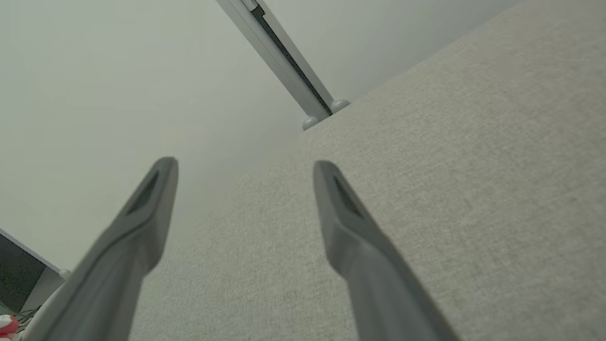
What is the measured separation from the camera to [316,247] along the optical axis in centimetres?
26.8

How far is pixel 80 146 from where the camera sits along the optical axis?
0.752 metres

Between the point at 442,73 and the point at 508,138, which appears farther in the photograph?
the point at 442,73

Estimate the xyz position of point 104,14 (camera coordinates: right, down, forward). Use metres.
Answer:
(-0.369, -0.293, 0.580)

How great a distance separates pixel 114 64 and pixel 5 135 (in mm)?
372

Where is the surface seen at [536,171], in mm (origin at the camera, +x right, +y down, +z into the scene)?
(133, 0, 218)

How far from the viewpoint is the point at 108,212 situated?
882mm

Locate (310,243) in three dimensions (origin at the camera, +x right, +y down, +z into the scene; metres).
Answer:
(0.005, 0.056, 0.275)

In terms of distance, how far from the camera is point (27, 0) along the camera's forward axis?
55.3 cm

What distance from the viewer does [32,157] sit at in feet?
2.511

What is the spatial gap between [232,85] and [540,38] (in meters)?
0.508

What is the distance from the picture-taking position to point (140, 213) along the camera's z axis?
8.0 cm

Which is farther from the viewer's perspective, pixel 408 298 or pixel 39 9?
pixel 39 9

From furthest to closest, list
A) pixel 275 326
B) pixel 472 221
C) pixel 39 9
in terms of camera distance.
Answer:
pixel 39 9
pixel 275 326
pixel 472 221

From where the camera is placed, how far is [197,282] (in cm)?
32.2

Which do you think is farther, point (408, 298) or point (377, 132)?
point (377, 132)

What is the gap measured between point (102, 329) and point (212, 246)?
306 mm

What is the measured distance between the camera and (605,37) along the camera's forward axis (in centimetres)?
26.0

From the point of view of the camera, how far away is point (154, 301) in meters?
0.341

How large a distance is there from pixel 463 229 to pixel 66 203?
0.980 meters

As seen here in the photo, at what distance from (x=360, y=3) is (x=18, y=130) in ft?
2.648

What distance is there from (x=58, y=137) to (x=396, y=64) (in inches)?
30.03

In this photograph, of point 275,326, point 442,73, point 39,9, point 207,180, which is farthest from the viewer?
point 207,180
